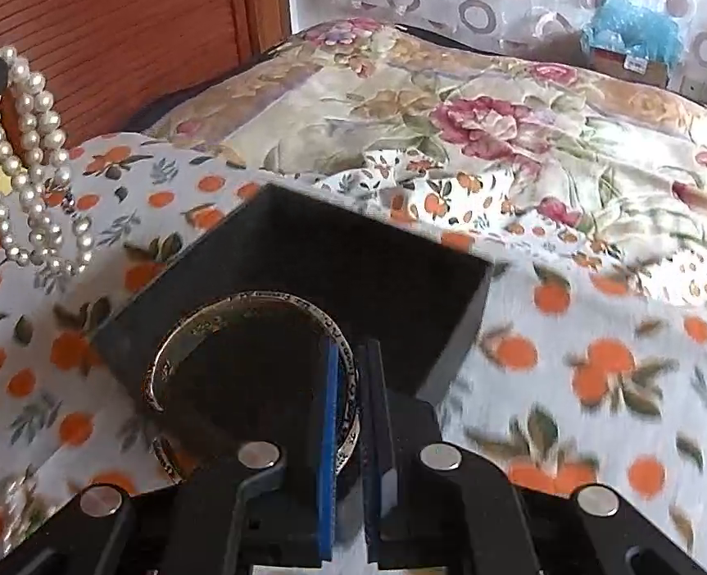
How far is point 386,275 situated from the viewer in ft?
0.820

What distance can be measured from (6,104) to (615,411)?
98.9 cm

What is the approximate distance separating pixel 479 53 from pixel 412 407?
134.6cm

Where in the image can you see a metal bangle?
(215,320)

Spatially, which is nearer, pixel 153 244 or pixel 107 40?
pixel 153 244

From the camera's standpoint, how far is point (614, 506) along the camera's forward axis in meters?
0.066

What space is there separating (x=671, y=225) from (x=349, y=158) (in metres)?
0.580

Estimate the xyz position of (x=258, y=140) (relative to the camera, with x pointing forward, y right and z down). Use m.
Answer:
(0.894, -0.176, -0.269)

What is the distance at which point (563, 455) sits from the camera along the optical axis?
0.680ft

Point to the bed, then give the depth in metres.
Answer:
[638,417], 0.215 metres

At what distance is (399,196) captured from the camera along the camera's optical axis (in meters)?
0.664

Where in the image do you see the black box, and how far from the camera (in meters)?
[318,253], 0.268 meters

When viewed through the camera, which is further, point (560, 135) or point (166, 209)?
point (560, 135)

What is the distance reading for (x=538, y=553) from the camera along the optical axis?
6.9 centimetres

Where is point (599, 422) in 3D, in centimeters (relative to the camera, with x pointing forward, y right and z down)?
(21.6, 11.7, 6.7)

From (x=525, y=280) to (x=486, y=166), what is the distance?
0.621m

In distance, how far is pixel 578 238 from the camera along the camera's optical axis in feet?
2.305

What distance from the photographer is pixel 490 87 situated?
3.572 ft

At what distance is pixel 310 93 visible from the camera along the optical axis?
1.040 m

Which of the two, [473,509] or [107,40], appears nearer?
[473,509]

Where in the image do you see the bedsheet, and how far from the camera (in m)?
(596, 377), 0.233 m

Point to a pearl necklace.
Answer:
(28,163)
